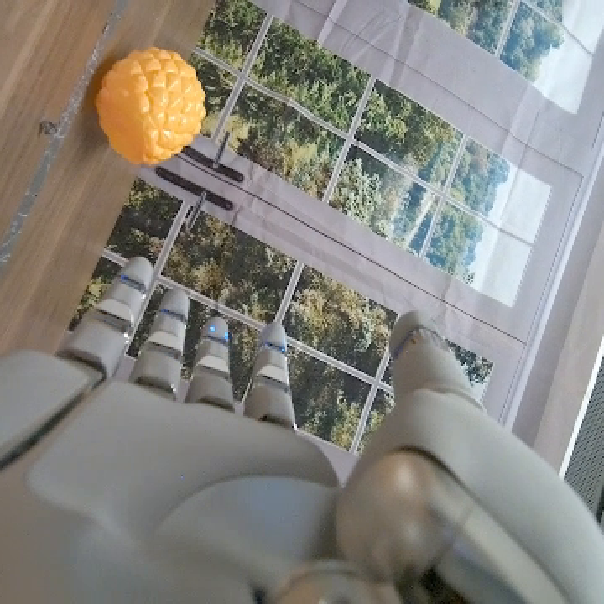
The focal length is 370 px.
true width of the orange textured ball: 9.5 centimetres
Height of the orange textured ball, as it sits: 7.8 centimetres
